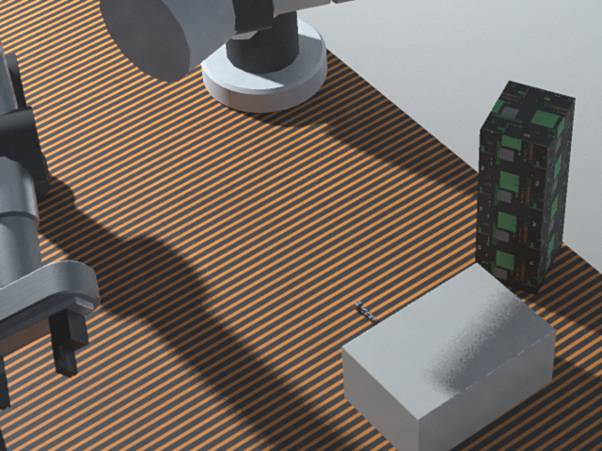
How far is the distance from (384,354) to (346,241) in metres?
0.23

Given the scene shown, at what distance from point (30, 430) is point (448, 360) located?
39.8cm

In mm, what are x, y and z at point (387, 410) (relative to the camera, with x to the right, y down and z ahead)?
(78, 166, 1479)

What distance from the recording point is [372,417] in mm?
1517

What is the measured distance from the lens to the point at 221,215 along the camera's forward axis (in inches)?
67.99

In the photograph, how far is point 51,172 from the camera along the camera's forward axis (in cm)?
178.7

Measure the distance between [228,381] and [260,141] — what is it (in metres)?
0.34

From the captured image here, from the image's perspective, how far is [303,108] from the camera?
1.84m

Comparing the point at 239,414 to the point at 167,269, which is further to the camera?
the point at 167,269

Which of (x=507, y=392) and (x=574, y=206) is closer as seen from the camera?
(x=507, y=392)

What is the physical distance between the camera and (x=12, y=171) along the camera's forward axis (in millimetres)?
1297

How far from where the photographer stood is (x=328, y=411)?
1.54 metres

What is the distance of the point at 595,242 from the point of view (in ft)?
7.37

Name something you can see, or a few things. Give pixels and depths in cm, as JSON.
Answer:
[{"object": "box", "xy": [449, 363], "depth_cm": 147.5}]

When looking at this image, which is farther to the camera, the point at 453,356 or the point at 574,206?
the point at 574,206

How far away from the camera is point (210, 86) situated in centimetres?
184.7

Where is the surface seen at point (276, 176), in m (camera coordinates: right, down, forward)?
(-0.027, -0.053, 1.764)

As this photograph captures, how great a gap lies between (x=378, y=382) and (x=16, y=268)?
14.61 inches
